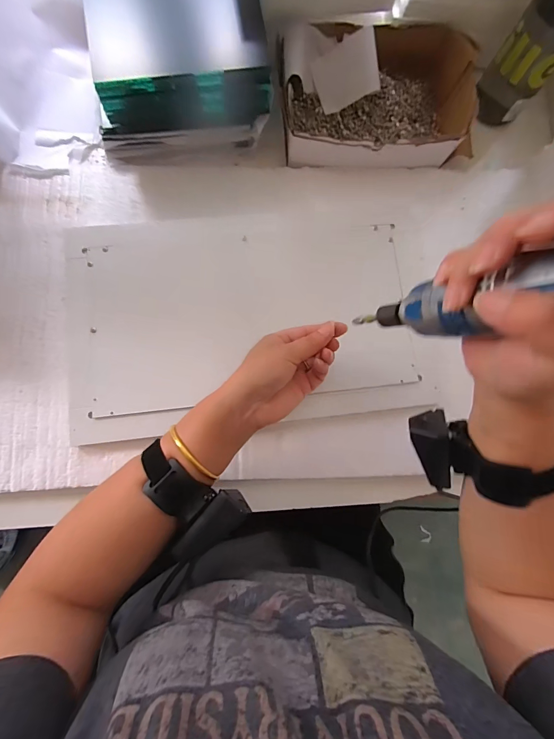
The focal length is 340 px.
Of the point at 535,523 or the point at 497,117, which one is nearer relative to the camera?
the point at 535,523

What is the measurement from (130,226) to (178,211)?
61 millimetres

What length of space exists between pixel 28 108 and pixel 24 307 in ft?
0.92

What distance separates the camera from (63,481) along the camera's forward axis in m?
0.37

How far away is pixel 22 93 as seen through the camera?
0.44 meters

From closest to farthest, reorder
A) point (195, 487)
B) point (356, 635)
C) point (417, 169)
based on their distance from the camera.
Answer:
point (356, 635) < point (195, 487) < point (417, 169)

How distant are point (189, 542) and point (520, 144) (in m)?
0.68

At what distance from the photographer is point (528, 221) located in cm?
14.7

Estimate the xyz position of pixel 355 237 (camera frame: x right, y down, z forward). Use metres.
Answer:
(0.099, -0.166, 0.423)

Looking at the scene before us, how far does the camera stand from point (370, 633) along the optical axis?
0.755 ft

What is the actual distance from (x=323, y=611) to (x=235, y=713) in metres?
0.10

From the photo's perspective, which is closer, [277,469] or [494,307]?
[494,307]

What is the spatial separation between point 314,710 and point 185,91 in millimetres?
570

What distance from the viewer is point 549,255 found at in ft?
0.51

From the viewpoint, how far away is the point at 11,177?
0.43 metres

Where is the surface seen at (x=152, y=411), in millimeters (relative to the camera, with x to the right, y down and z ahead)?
(-146, 49, 394)

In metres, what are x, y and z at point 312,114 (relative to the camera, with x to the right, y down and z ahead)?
(0.048, -0.342, 0.451)

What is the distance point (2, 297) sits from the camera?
400 millimetres

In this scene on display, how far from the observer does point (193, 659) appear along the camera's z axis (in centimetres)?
20.2

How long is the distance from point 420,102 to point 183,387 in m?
0.51

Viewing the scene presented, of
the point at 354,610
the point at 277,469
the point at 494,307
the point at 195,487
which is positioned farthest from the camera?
the point at 277,469

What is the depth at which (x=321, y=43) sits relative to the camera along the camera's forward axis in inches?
17.33

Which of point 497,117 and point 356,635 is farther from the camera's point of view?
point 497,117
